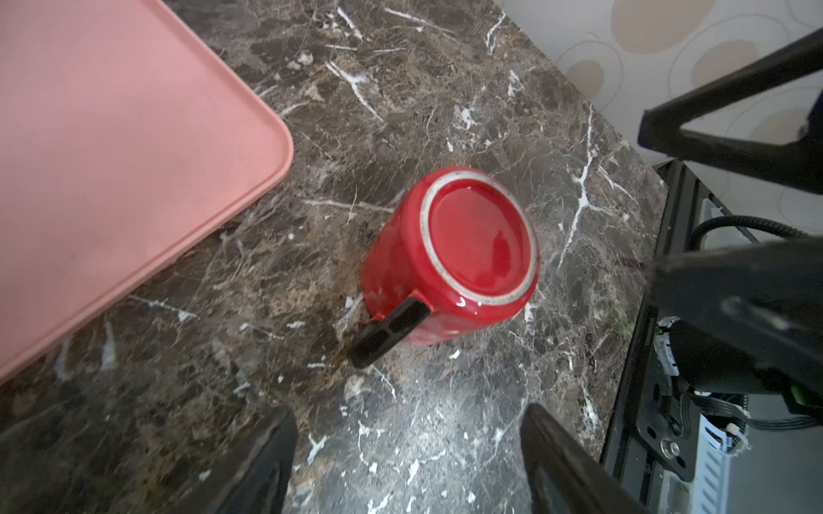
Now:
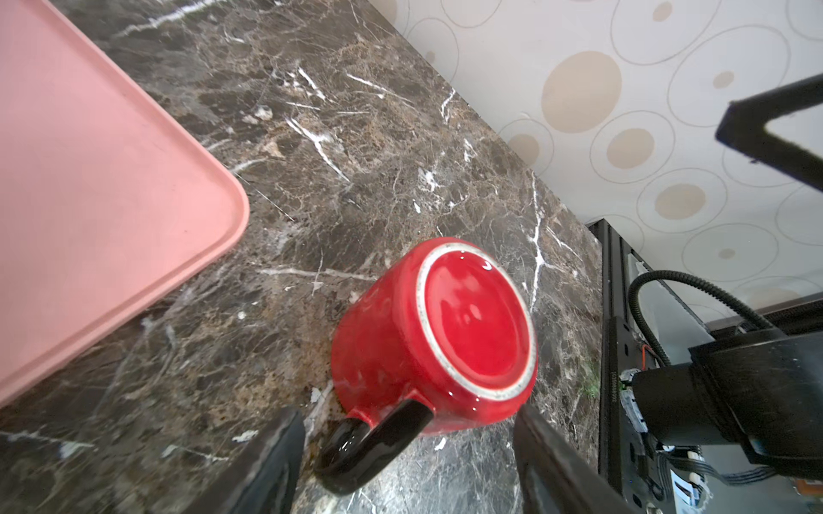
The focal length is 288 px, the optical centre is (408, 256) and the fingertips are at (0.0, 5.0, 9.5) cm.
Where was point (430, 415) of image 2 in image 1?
[428, 312]
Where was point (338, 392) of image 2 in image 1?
[367, 303]
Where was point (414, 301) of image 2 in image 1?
[418, 220]
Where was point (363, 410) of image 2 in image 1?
[384, 313]
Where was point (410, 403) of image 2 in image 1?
[413, 304]
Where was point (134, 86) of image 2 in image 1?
[201, 43]
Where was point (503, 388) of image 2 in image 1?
[494, 297]
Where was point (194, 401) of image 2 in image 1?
[259, 296]
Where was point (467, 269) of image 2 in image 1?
[474, 195]
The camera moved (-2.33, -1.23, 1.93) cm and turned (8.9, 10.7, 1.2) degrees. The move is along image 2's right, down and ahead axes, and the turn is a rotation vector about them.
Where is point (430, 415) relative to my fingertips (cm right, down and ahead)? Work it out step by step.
Same point in image 1: (428, 312)
Lens distortion: small, but non-square pixels can throw off triangulation
Depth: about 11.0 cm
Right of the camera: about 0.9 cm
Down from the camera: about 5.7 cm
From the fingertips = (right, down, depth) - fingertips = (0.9, 5.7, 11.0) - (0.0, 5.0, 9.5) = (0.9, 0.7, 1.5) cm
Between the fingers? maybe
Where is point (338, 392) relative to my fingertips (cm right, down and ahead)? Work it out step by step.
Same point in image 1: (367, 303)
Lens distortion: small, but non-square pixels can throw off triangulation
Depth: about 16.2 cm
Right of the camera: about -3.9 cm
Down from the camera: about 7.2 cm
From the fingertips = (right, down, depth) - fingertips = (-3.9, 7.2, 16.2) - (0.0, 5.0, 9.5) = (-3.9, 2.2, 6.7) cm
Between the fingers? no
